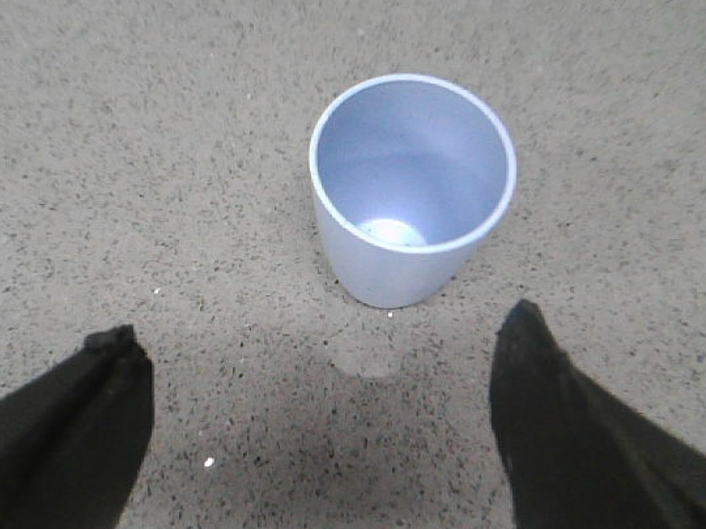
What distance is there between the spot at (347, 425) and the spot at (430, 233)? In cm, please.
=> 10.6cm
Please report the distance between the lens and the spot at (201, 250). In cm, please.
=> 33.7cm
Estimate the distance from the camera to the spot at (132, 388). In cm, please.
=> 10.1cm
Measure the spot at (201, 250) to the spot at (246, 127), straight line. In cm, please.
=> 8.1cm
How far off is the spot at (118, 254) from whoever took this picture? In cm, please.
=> 33.4cm
